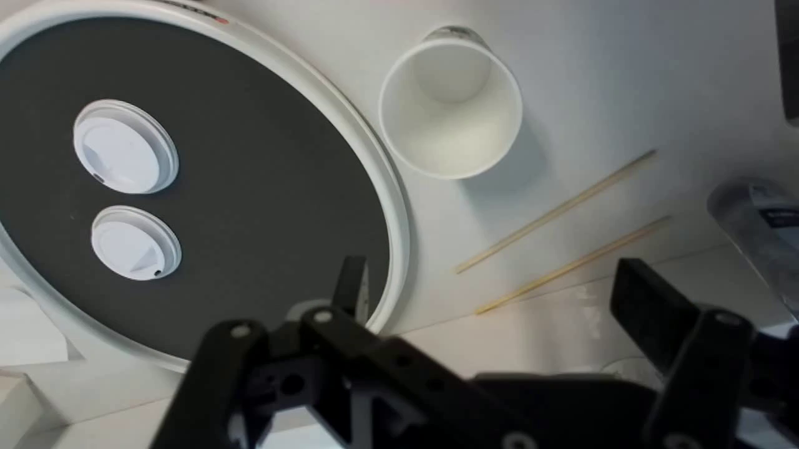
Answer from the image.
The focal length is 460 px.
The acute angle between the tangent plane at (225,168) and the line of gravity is 89 degrees.
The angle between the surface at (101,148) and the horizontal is 1 degree.
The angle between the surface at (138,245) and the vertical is 87 degrees.
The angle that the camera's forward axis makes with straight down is 35 degrees.
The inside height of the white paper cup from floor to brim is 103 millimetres.
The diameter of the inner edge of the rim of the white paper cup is 80 millimetres.
